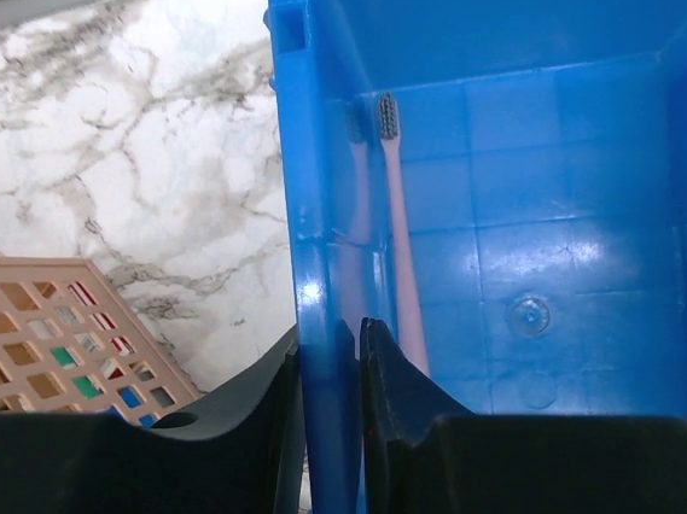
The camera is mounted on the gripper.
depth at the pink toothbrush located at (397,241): 22.3 centimeters
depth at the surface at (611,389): 21.5 centimeters
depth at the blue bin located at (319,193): 12.7 centimeters
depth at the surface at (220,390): 8.7 centimeters
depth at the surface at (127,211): 32.5 centimeters
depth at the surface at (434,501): 3.0 centimeters
